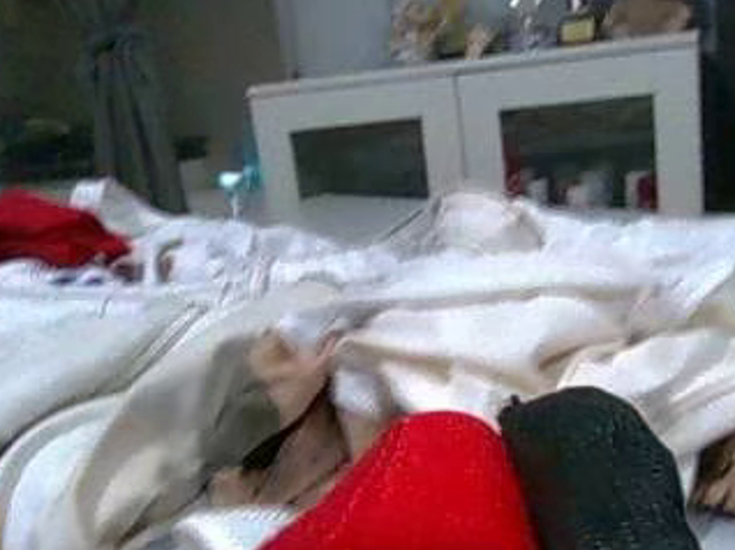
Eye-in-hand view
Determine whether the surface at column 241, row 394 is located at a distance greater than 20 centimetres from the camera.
Yep.
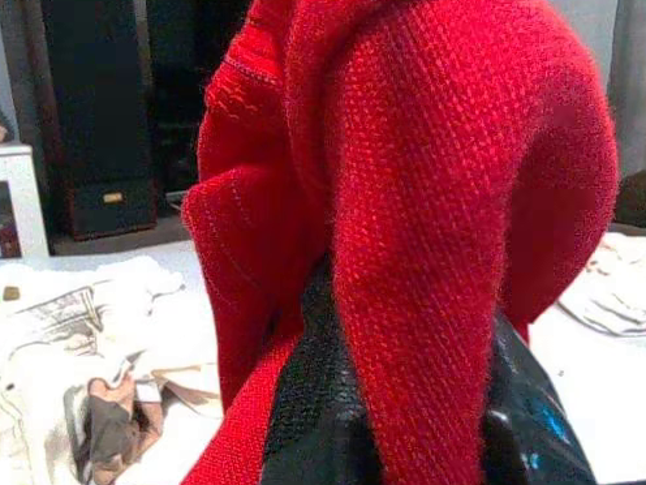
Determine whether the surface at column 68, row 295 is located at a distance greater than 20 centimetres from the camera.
Yep.
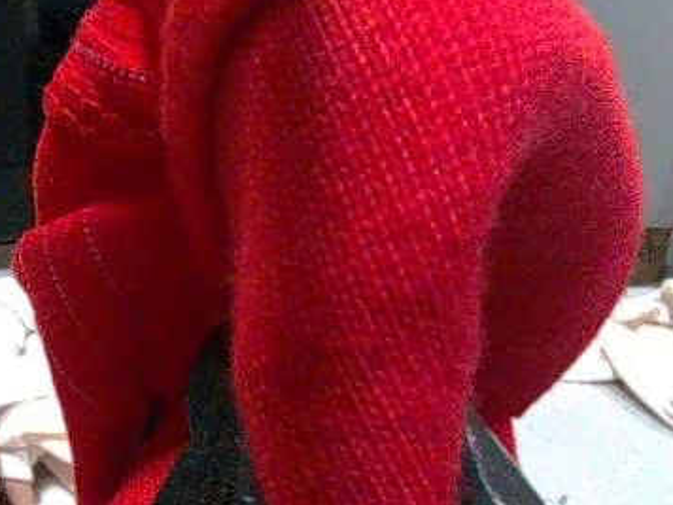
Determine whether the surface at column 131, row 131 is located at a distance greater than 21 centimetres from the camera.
Nope.
